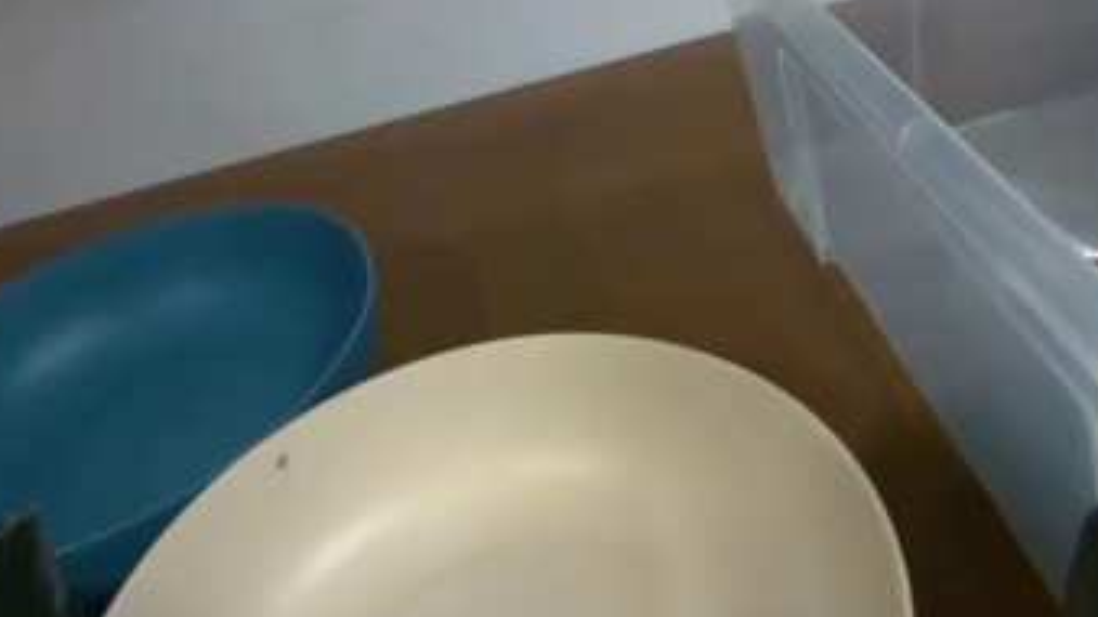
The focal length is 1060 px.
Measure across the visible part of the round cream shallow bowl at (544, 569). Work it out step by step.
Actual span ≈ 19.5 cm
Edges: (147, 555), (898, 555)
Span in pixels = 898 − 147 = 751 px
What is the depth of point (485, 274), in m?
0.462
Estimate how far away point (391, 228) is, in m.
0.515
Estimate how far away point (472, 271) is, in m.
0.467
